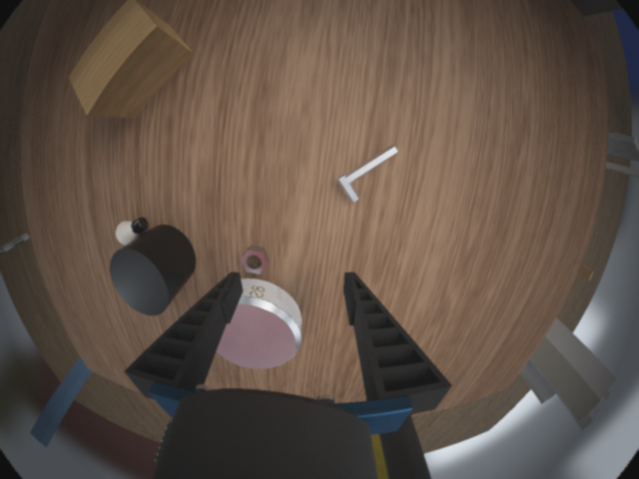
- How far is the bulb at (x=131, y=230) from me, looking through this camera? Use a full sentence.
- The camera is separated from the bulb at (x=131, y=230) by 15.5 centimetres.
- Please report the distance between the lens and the can at (x=262, y=327). Use a full sentence.
- The z-distance from the camera to the can at (x=262, y=327) is 17.2 centimetres.
- How far away does the spot at (x=270, y=205) sit from the point where this was shot? Use a full sentence.
- Looking through the camera, the spot at (x=270, y=205) is about 17.3 centimetres away.
- In this image, is the hex key at (x=363, y=170) over 7 centimetres away from the camera? True or false?
- true
